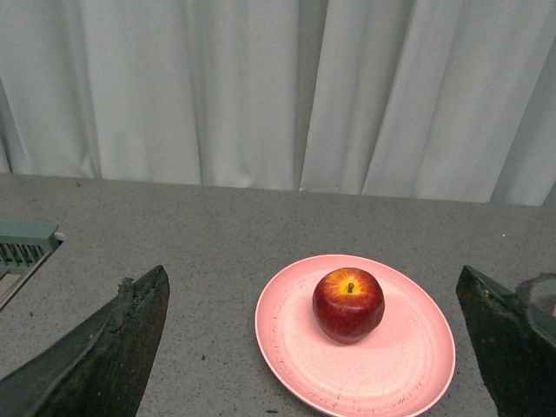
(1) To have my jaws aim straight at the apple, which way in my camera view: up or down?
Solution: Down.
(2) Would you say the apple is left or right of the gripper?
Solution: Right.
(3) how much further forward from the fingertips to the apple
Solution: Approx. 19.0 centimeters.
